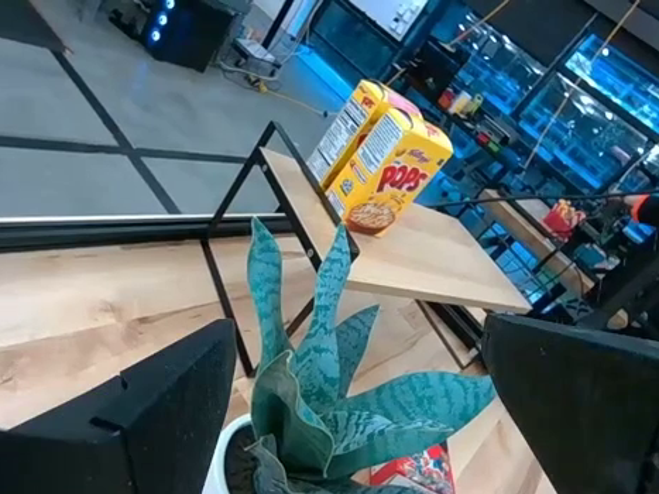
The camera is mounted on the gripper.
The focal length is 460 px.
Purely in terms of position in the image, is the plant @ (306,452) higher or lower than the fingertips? Lower.
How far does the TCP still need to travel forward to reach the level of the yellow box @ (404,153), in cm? 34.8cm.
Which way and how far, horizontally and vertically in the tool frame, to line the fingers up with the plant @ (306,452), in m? Left: 0.016m / down: 0.130m.
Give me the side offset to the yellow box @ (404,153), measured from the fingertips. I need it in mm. Right: 72mm.
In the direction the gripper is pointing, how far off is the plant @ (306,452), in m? 0.101m.
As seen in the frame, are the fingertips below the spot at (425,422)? No.
